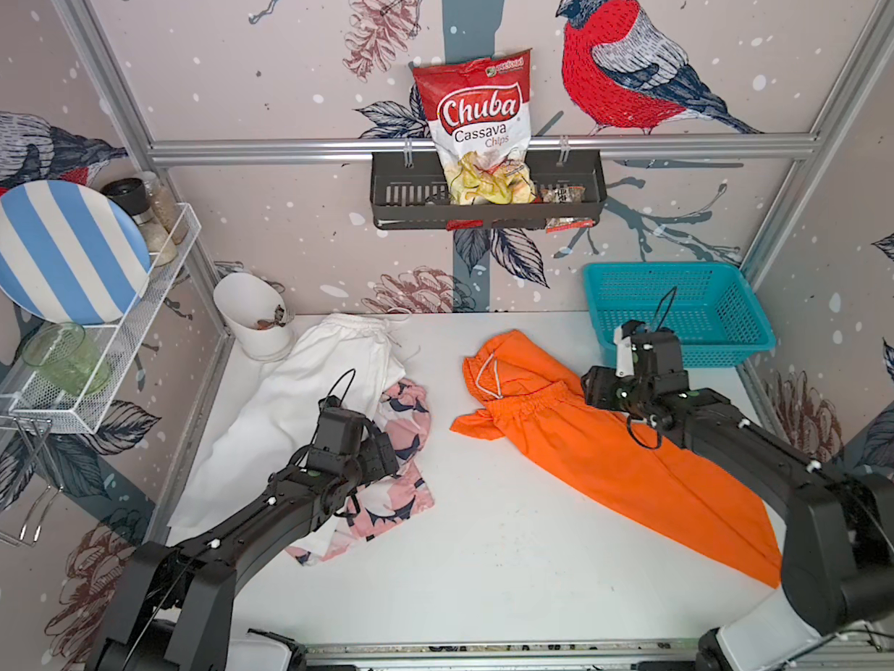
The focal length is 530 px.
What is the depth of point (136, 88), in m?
0.88
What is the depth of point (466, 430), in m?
1.04
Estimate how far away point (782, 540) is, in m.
0.50
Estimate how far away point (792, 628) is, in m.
0.53
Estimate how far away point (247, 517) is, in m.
0.55
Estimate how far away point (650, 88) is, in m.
0.91
